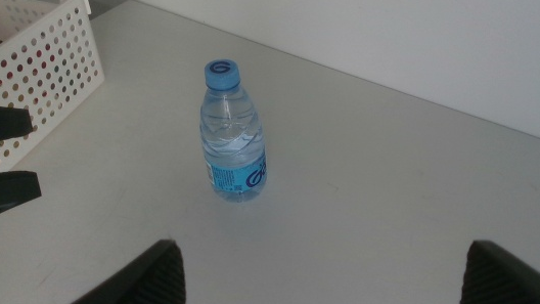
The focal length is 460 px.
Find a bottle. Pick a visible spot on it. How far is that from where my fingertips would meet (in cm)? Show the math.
Where the fingertips would meet: at (327, 269), depth ≈ 11.9 cm
Bottle: at (230, 122), depth ≈ 44.9 cm
Forward = object depth − fingertip depth = 44.9 − 11.9 = 33.0 cm
Right of the fingertips ≈ -7.6 cm
Down from the fingertips ≈ -5.5 cm
Total distance = √(forward² + right² + down²) = √(33.0² + (-7.6)² + (-5.5)²) = 34.3 cm
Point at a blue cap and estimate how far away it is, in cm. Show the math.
Position in the image: (221, 70)
Opposite edges: (205, 75), (238, 75)
Span in the image = 238 − 205 = 33 px
Physical span ≈ 3.1 cm
Distance from the camera = focal length × physical span ÷ span in the image = 460 × 3.1 ÷ 33 = 43.2 cm
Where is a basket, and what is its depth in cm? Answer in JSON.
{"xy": [39, 74], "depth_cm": 55.8}
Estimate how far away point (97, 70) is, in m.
0.665
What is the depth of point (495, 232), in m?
0.500
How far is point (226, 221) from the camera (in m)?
0.511
